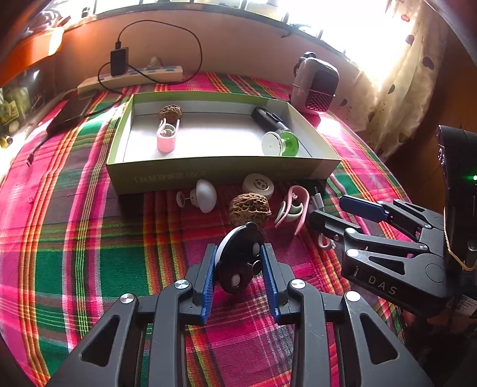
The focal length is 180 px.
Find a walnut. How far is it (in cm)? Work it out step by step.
Location: (249, 208)
Edge pixels: (228, 208), (271, 213)
Size in pixels = √((271 - 228)² + (213 - 208)²) = 43 px
True size ≈ 3.1 cm
Depth = focal length · true size / size in pixels = 180 · 3.1 / 43 = 13.0 cm
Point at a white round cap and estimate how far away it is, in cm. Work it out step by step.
Location: (258, 185)
Edge pixels: (244, 180), (274, 189)
Size in pixels = √((274 - 244)² + (189 - 180)²) = 31 px
True size ≈ 2.7 cm
Depth = focal length · true size / size in pixels = 180 · 2.7 / 31 = 15.7 cm
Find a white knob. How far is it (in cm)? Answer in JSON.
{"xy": [206, 195], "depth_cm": 13.0}
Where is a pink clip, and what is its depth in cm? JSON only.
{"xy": [291, 210], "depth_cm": 15.3}
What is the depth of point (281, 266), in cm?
9.3
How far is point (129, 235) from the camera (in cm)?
11.9
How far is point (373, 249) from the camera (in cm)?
9.8
